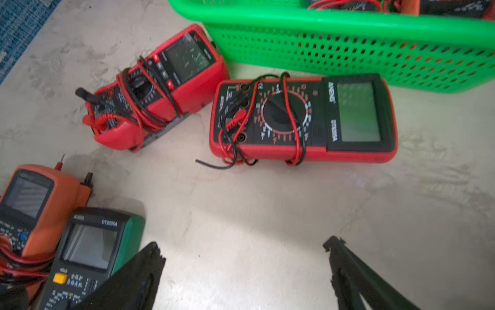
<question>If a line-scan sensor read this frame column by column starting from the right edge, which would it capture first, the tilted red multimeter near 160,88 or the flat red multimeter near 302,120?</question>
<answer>the flat red multimeter</answer>
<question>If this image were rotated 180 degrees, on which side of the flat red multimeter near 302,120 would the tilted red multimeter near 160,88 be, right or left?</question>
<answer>right</answer>
